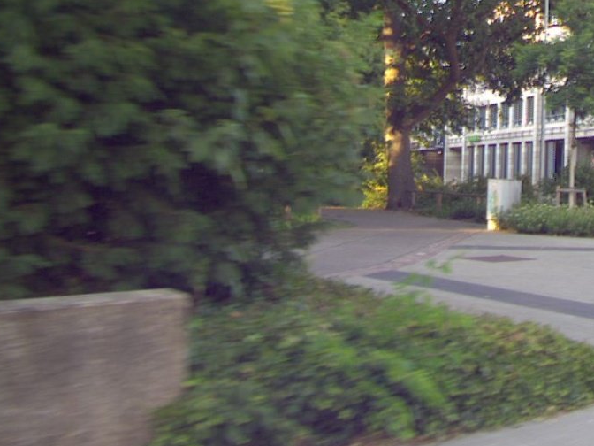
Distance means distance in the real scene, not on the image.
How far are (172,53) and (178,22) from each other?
1.15 ft

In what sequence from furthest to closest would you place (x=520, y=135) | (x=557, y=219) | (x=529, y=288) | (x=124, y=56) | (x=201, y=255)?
(x=520, y=135)
(x=557, y=219)
(x=529, y=288)
(x=201, y=255)
(x=124, y=56)

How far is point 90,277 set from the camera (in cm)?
516

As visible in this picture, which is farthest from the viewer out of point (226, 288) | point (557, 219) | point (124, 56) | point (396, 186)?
point (396, 186)

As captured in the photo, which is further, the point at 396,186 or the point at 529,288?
the point at 396,186

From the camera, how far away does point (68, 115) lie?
465 cm

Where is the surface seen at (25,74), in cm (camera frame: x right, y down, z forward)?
(-128, -69, 444)

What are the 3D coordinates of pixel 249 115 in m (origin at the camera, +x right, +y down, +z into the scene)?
(-0.27, -0.64, 5.47)

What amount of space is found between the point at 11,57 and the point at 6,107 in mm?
383

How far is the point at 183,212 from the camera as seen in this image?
5.61 metres

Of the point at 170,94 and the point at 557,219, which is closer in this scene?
the point at 170,94

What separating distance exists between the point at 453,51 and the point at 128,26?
1122 inches

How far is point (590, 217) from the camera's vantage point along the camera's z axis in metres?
20.5

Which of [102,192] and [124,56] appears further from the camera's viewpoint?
[102,192]

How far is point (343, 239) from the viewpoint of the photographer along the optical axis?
17821 mm

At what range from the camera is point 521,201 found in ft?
78.8

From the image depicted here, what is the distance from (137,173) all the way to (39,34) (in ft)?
2.76

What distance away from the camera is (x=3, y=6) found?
4.35m

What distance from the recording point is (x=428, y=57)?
124 feet

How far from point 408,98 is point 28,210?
31.0 meters

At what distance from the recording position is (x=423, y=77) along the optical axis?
120ft

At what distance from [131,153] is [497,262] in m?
9.61

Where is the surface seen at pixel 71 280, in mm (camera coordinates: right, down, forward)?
(-1197, 294, 5019)
